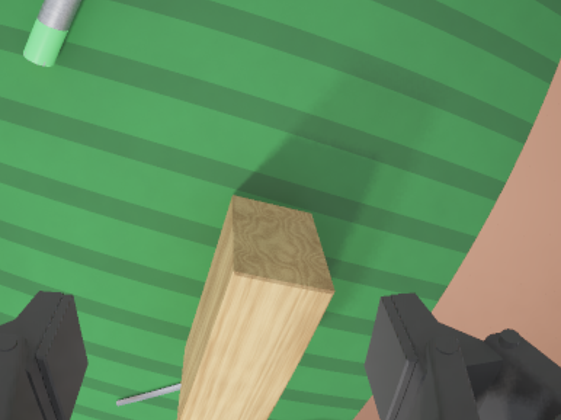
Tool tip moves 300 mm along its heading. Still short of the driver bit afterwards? No.
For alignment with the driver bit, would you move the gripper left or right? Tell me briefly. Looks like left.
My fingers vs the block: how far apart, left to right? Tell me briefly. Roughly 15 mm to the right for the block.
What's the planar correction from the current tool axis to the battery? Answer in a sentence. Shift it 97 mm to the left and 65 mm up.
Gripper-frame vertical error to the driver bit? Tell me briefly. Looks like 267 mm down.
